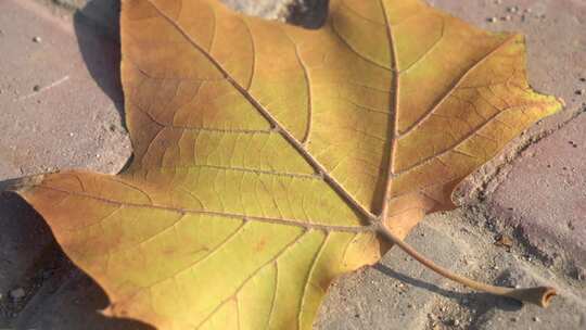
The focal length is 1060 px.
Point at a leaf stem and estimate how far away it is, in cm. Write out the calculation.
Location: (500, 291)
Edges: (377, 230), (548, 304)
Size in pixels = sqrt((548 - 377)**2 + (304 - 230)**2) = 186 px
Physical size ~ 5.5 cm
Depth = focal length * physical size / size in pixels = 1060 * 5.5 / 186 = 31.3 cm
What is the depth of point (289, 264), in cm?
31.1
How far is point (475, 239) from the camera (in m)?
0.339
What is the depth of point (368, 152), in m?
0.330
